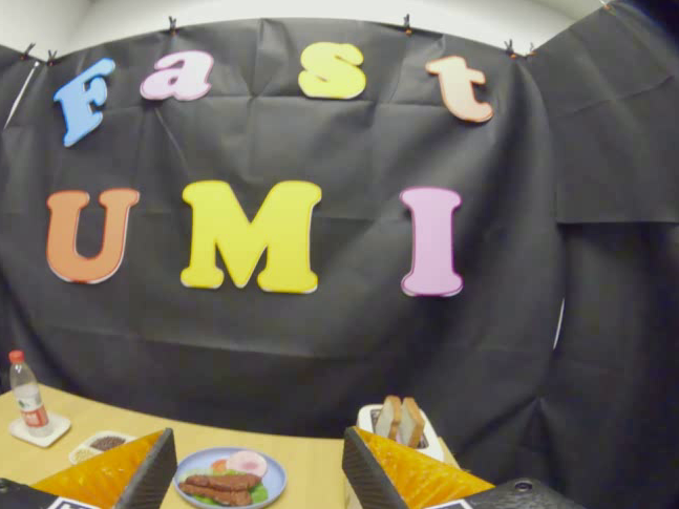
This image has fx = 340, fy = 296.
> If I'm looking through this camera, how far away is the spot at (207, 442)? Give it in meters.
Close to 0.562 meters.
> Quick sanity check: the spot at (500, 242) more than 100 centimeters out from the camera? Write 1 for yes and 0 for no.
0
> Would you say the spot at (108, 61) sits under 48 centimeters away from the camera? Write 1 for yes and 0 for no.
0
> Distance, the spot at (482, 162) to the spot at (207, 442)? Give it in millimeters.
They're about 1014 millimeters apart.
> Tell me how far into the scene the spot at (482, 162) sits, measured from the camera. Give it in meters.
I'd estimate 0.817 meters.
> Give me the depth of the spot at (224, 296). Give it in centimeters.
76.5 centimeters from the camera.
